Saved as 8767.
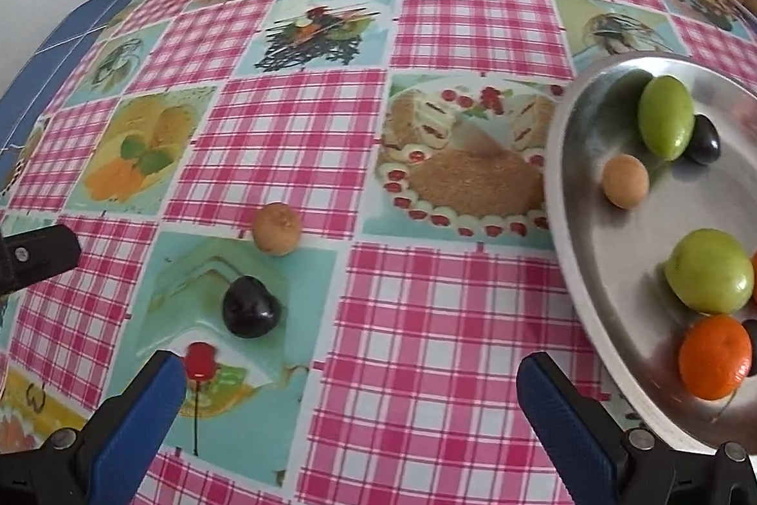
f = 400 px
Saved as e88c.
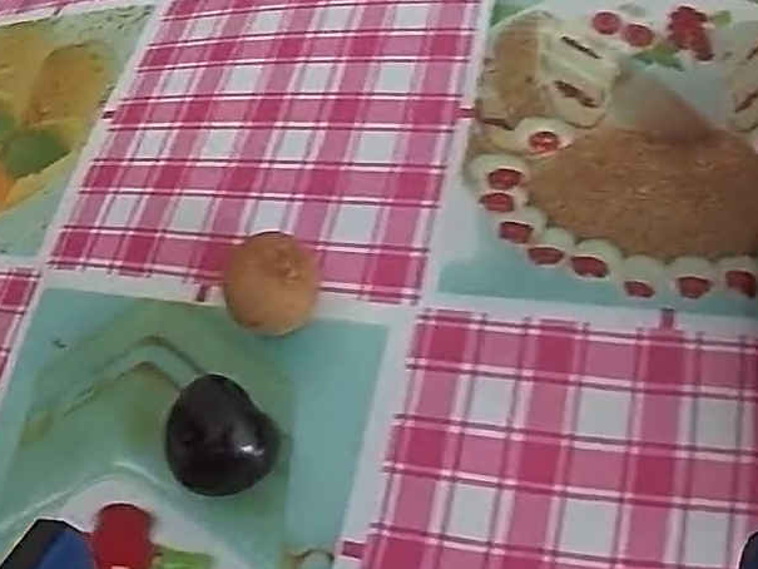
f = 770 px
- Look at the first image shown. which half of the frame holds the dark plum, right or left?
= left
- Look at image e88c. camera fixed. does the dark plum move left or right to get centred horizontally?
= right
